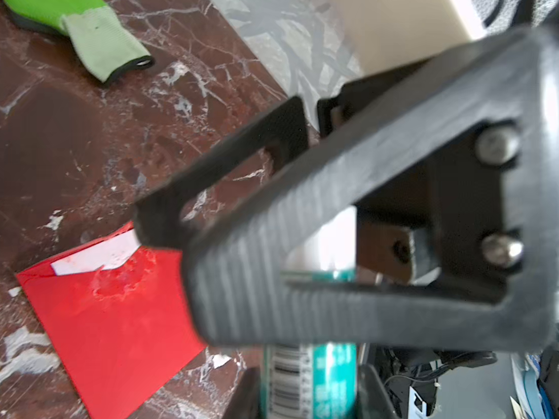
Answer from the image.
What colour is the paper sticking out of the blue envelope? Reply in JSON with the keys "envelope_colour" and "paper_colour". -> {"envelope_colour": "red", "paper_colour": "white"}
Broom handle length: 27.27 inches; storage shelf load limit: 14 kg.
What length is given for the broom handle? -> The broom handle's length is given as 27.27 inches.
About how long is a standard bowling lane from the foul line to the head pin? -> It is 60 feet, or about 18.3 metres, from the foul line to the head pin.
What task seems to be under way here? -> Picking up or moving a small barcoded item
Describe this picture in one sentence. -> A dark gripper holds a white and teal item with a barcode above a brown marbled surface, where a red envelope with white paper inside lies near a green fabric-like item.
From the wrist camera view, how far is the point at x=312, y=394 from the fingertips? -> 0.034 meters
